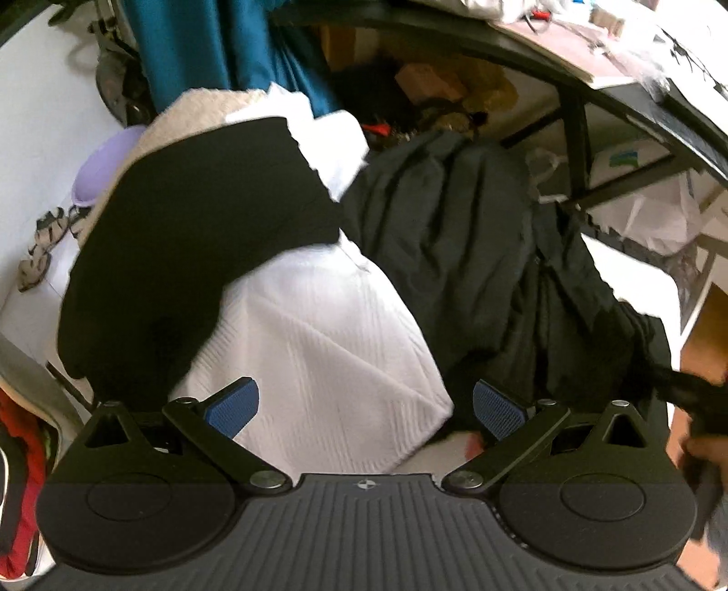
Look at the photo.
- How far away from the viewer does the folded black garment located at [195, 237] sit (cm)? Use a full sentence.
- Measured from the camera, the folded black garment located at [195, 237] is 30.1 centimetres away.
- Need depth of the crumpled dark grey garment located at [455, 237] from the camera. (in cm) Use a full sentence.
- From the viewpoint of this photo, the crumpled dark grey garment located at [455, 237] is 35.5 centimetres away.
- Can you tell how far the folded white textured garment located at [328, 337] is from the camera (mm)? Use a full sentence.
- The z-distance from the camera to the folded white textured garment located at [328, 337] is 315 millimetres.
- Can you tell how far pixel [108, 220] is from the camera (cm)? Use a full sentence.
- From where the picture was taken, pixel [108, 220] is about 29.2 centimetres away.
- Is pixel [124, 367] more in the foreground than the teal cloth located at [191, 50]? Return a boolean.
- true
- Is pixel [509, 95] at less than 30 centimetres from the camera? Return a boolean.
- false
